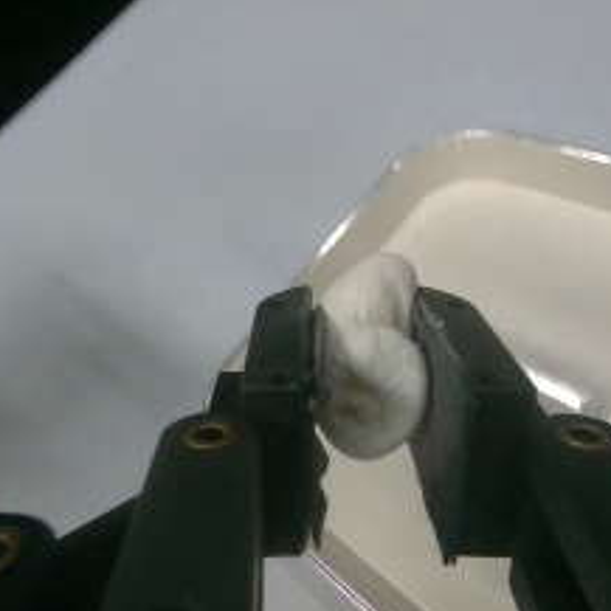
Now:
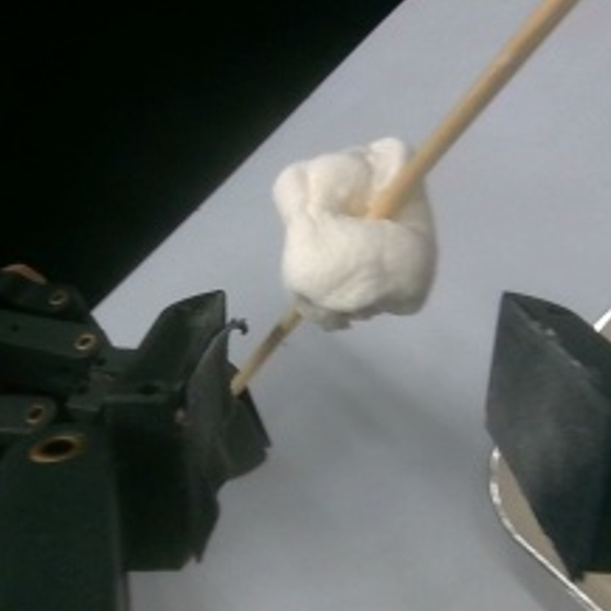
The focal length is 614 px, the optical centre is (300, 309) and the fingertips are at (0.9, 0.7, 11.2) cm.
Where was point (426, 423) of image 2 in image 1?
[160, 365]
